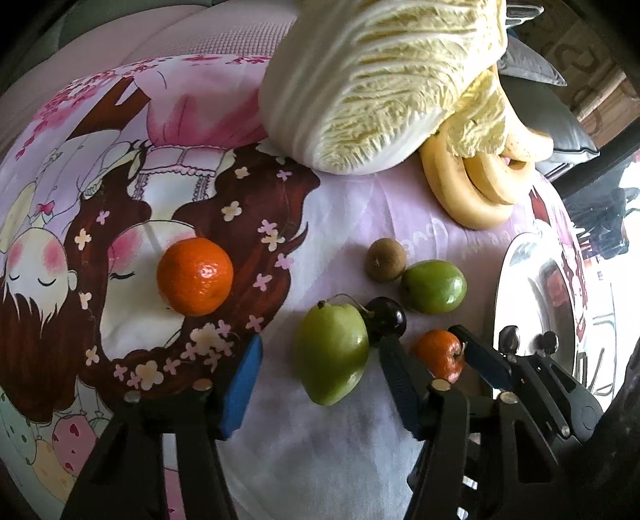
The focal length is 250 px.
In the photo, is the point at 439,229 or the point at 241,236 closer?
the point at 241,236

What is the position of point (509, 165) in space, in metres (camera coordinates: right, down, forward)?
(0.182, -0.105, 0.163)

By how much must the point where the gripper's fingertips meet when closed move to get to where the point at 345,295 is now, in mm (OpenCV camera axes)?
(17, -23, 18)

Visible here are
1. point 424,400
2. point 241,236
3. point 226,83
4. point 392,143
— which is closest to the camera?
point 424,400

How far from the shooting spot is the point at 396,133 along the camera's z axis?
0.363 feet

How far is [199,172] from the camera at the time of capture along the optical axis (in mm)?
143

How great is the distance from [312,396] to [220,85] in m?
0.27

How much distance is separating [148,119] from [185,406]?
21.8 cm

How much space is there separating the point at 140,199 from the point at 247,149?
0.09 metres

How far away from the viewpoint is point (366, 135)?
114 millimetres

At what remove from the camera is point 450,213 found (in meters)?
0.18

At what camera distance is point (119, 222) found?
0.12 metres

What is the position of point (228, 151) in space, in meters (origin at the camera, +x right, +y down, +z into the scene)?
(-0.066, -0.090, 0.154)

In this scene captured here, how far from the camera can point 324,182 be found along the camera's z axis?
0.17 meters

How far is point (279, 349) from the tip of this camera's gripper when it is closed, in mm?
23

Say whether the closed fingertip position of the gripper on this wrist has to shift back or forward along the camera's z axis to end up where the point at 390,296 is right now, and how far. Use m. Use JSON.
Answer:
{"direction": "forward", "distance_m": 0.026}

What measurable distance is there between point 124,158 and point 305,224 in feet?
0.49

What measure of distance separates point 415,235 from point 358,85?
0.12 meters

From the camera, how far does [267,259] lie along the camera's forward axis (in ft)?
0.47

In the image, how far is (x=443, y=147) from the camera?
0.14 m

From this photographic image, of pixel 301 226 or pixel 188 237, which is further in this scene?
pixel 301 226

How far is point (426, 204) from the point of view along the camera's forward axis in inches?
7.21

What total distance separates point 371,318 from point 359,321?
0.02 meters

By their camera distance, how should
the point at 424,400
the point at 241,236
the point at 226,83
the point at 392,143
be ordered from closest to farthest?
the point at 424,400
the point at 392,143
the point at 241,236
the point at 226,83

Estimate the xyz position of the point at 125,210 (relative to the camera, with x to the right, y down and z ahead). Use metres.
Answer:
(-0.127, -0.042, 0.120)

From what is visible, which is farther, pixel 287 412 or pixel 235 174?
pixel 235 174

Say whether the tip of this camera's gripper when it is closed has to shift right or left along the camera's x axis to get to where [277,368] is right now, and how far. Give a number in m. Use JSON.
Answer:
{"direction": "left", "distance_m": 0.023}
